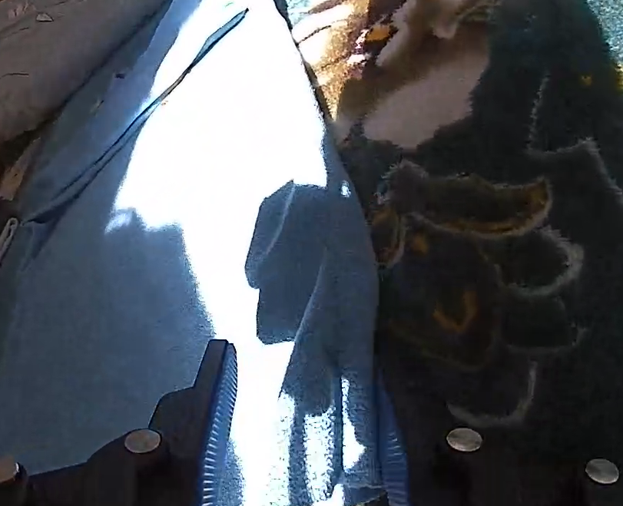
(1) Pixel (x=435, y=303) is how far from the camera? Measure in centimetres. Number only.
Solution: 11.8
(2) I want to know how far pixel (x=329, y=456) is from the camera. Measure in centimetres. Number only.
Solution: 11.1
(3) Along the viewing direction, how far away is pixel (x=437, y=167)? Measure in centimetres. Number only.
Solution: 13.5
